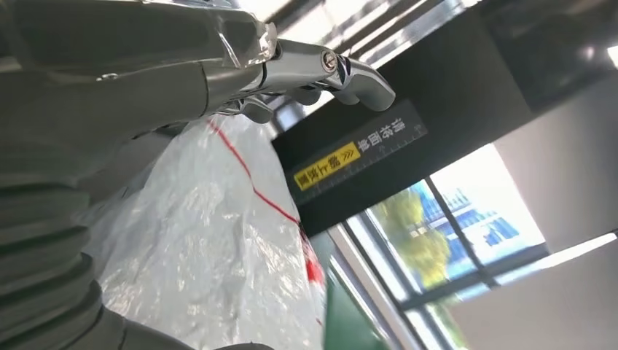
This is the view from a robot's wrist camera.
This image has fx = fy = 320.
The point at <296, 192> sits 13 inches from the camera.
